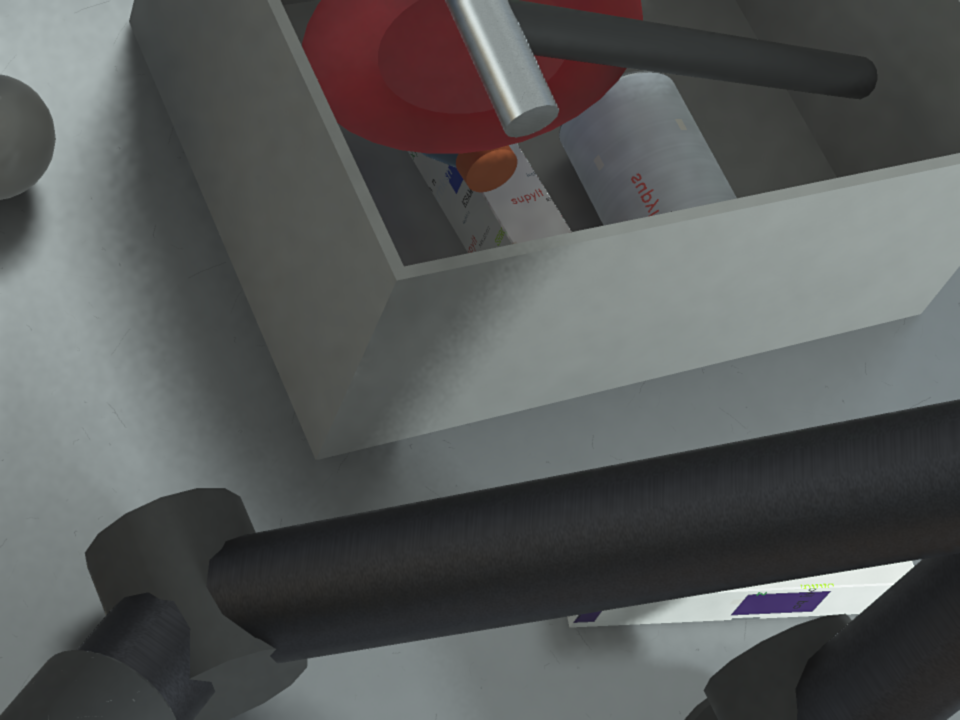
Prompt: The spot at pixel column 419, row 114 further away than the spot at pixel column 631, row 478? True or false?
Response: True.

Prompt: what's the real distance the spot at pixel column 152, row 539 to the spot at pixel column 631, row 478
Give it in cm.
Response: Approximately 23.0 centimeters.

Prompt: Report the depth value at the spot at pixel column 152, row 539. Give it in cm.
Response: Approximately 102.2 centimeters.

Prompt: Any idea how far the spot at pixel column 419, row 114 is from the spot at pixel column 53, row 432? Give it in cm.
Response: Approximately 24.7 centimeters.

